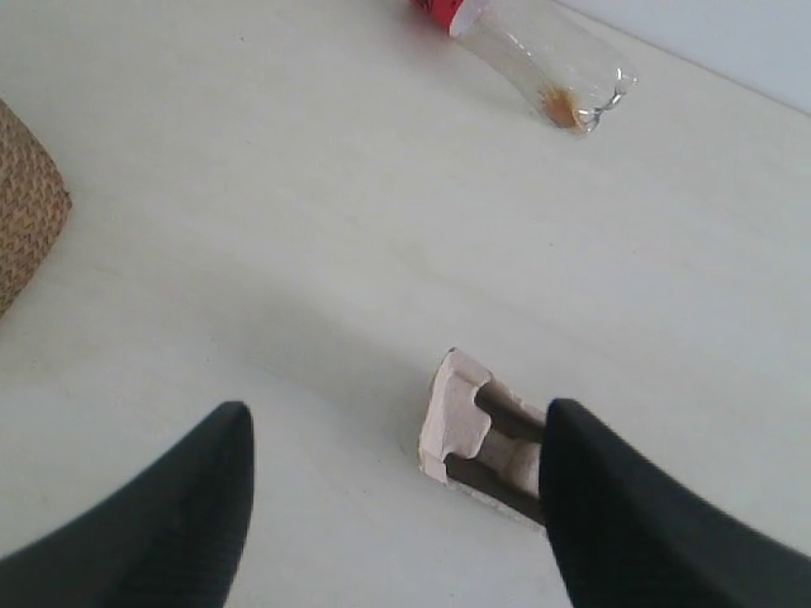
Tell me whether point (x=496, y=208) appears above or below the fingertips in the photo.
In the photo, point (x=496, y=208) is above the fingertips.
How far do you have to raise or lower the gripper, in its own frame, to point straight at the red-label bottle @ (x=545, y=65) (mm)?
It's 58 mm up in the gripper's frame.
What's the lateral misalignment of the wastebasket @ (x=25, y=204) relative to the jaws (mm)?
That's 196 mm to the left.
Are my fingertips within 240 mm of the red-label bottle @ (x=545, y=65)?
nope
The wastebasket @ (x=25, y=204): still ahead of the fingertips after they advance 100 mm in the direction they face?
yep
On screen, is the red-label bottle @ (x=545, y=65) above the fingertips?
Yep.
